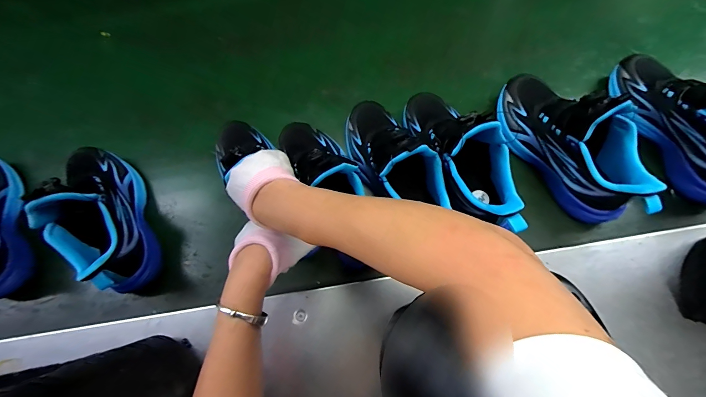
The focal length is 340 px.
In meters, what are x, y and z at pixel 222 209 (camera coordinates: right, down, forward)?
(-0.214, 0.018, 0.552)

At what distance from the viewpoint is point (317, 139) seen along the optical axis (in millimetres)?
519

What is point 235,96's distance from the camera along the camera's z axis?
2.129 feet

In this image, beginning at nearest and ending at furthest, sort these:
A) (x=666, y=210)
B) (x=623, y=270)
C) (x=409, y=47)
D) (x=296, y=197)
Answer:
(x=296, y=197)
(x=623, y=270)
(x=666, y=210)
(x=409, y=47)

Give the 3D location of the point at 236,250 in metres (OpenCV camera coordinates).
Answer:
(-0.133, 0.059, 0.385)

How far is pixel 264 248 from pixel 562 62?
57.5 centimetres

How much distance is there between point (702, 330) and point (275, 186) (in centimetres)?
55.3

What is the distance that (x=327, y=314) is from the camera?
0.47 meters

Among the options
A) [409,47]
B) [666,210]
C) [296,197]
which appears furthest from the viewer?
[409,47]

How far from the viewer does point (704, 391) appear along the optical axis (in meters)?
0.42

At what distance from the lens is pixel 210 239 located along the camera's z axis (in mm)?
541

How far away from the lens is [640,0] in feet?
2.13

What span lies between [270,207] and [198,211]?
10.38 inches

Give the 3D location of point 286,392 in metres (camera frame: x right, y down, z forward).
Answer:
(-0.089, 0.260, 0.451)

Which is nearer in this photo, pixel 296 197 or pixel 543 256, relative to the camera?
pixel 296 197

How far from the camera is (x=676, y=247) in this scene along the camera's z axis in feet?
1.52

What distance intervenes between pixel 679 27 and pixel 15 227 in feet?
3.93

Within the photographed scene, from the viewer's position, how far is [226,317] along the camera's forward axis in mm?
346

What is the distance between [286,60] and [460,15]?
0.35m

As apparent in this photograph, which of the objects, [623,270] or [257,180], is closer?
[257,180]

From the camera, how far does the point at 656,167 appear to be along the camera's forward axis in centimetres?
52.6

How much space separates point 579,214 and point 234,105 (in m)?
0.60
